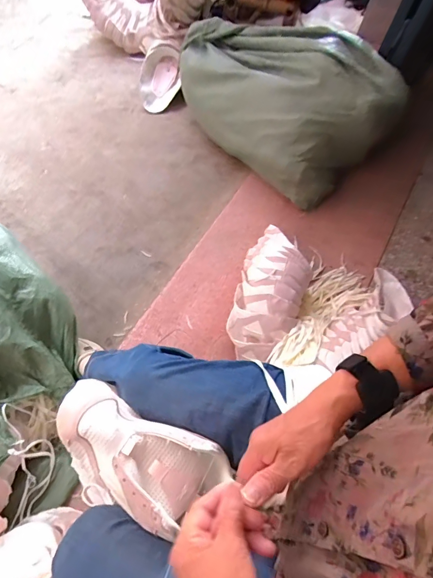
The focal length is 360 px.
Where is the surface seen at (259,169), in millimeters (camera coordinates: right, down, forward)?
(138, -382, 1146)

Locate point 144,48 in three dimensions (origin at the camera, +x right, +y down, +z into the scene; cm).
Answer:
(-30.1, -99.8, 148.1)

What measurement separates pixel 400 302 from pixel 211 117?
872mm

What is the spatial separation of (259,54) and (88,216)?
0.754 meters

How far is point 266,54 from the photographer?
3.707ft

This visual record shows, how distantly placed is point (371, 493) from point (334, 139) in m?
1.032

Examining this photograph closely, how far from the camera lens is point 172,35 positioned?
4.800ft

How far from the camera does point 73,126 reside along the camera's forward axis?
1.390m

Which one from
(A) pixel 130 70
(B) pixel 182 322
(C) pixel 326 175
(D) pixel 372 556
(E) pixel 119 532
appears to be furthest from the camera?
(A) pixel 130 70

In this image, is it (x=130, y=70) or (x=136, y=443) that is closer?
(x=136, y=443)

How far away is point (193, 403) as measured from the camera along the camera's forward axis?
17.62 inches

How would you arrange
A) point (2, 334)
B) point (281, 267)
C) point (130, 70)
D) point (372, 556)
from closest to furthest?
point (372, 556) → point (2, 334) → point (281, 267) → point (130, 70)

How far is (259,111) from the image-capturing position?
3.432 ft

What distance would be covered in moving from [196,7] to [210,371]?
1480 mm

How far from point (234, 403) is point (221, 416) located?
22mm

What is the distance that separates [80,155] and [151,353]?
1031 mm

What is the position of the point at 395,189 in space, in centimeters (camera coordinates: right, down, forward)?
(65.1, -35.9, 129.9)

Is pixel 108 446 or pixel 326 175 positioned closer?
pixel 108 446

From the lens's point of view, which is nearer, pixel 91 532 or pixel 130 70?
pixel 91 532

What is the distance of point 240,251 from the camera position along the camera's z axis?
111.3 cm

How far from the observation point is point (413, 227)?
119.7 centimetres

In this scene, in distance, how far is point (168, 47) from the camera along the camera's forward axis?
1.422 meters

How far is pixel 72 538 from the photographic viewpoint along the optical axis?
38.5 cm
